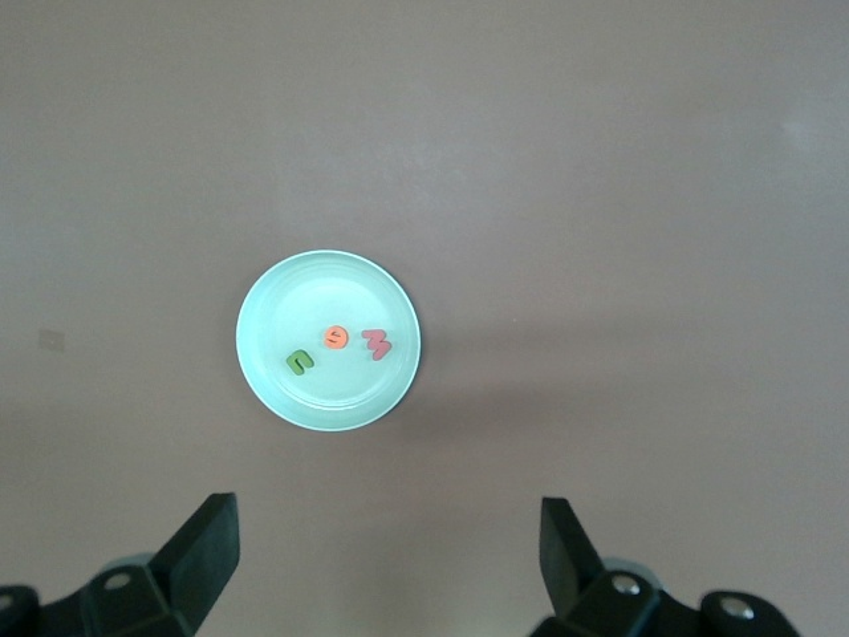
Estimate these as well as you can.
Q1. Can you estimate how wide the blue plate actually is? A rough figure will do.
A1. 8 inches.

